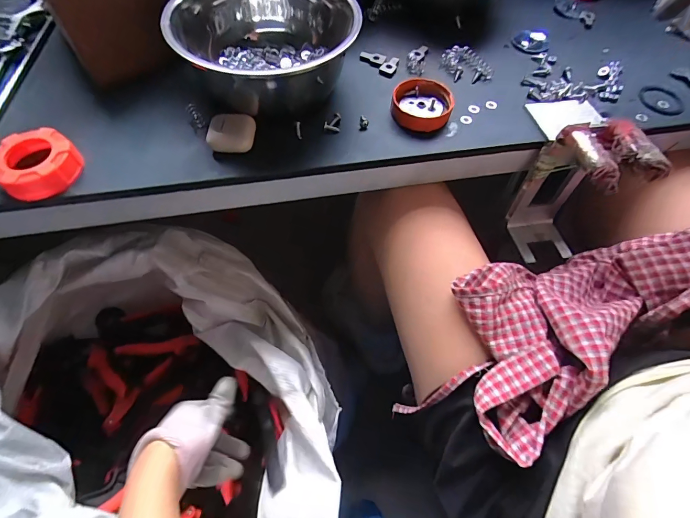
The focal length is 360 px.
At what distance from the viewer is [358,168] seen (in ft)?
1.219

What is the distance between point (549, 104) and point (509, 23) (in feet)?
0.532

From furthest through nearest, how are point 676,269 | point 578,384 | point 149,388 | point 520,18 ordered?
point 149,388 → point 520,18 → point 676,269 → point 578,384

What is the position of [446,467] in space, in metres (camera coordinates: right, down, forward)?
(0.098, 0.203, 0.359)

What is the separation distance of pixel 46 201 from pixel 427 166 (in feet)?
1.206

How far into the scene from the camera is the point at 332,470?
1.206ft

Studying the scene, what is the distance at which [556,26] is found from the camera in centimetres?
49.6

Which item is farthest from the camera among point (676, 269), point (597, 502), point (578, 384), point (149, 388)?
point (149, 388)

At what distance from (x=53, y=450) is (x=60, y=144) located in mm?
337

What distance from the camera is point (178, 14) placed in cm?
32.9

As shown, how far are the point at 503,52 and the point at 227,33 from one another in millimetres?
346

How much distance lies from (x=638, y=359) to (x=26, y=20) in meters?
0.753

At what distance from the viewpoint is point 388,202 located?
427 mm

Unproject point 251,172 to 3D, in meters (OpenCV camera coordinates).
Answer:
(-0.092, -0.085, 0.350)

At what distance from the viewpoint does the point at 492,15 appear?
48.9cm

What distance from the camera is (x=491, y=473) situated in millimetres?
338

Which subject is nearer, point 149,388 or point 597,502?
point 597,502

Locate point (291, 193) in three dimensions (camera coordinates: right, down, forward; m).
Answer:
(-0.058, -0.071, 0.385)

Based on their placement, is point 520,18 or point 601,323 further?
point 520,18

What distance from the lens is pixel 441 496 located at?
0.364 meters

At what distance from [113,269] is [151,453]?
211 mm

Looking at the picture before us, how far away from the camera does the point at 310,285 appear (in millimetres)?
803

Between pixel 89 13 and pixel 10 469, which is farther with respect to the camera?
pixel 10 469
